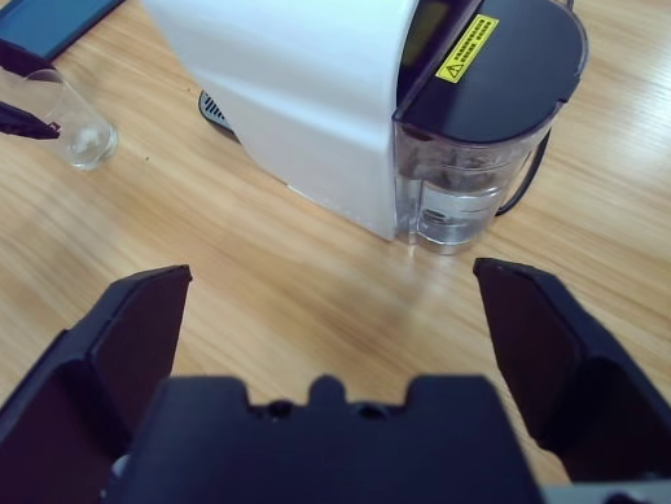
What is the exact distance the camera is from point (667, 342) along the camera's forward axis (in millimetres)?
299

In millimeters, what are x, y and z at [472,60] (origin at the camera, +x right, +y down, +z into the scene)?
(72, -100, 213)

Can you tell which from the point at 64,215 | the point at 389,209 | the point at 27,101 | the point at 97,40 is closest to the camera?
the point at 389,209

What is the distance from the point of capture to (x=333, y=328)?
346 millimetres

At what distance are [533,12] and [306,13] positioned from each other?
0.399 feet

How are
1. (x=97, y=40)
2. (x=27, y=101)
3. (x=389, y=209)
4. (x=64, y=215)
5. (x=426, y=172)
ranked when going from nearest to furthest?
(x=426, y=172)
(x=389, y=209)
(x=27, y=101)
(x=64, y=215)
(x=97, y=40)

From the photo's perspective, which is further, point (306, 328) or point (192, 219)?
point (192, 219)

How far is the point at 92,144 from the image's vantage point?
17.15 inches

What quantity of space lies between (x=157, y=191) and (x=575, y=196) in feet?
1.383

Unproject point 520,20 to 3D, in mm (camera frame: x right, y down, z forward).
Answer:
(98, -123, 217)

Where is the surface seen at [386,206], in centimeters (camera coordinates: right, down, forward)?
(3.9, -3.4, 30.1)

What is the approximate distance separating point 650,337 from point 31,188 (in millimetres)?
659

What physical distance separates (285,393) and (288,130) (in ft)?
0.718

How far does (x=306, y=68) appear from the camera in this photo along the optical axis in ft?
0.724

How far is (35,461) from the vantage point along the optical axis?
58 millimetres

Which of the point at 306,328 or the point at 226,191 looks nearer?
the point at 306,328

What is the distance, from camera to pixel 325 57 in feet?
0.677

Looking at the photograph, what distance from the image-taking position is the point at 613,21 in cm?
40.9

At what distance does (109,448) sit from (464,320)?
0.300 metres

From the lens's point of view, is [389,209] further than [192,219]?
No

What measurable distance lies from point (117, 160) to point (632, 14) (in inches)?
22.74

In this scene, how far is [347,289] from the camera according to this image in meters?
0.357

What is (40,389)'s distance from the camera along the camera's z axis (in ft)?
0.202
